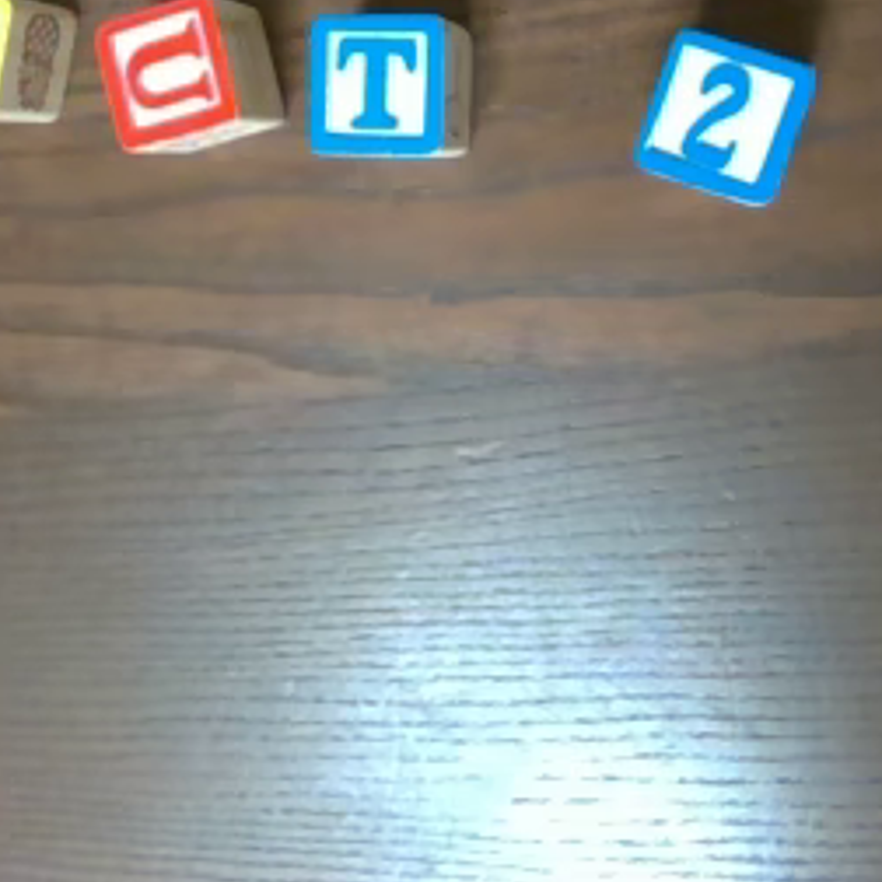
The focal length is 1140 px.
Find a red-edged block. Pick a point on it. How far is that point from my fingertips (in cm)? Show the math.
Where the fingertips would meet: at (444, 699), depth ≈ 9.5 cm
Red-edged block: at (190, 75), depth ≈ 25.7 cm
Forward = object depth − fingertip depth = 25.7 − 9.5 = 16.2 cm
Right of the fingertips ≈ -5.8 cm
Down from the fingertips ≈ -8.2 cm
Straight-line distance = √(forward² + right² + down²) = √(16.2² + (-5.8)² + (-8.2)²) = 19.1 cm
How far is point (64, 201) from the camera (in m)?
0.301
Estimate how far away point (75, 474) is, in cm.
30.9
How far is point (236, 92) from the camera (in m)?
0.257
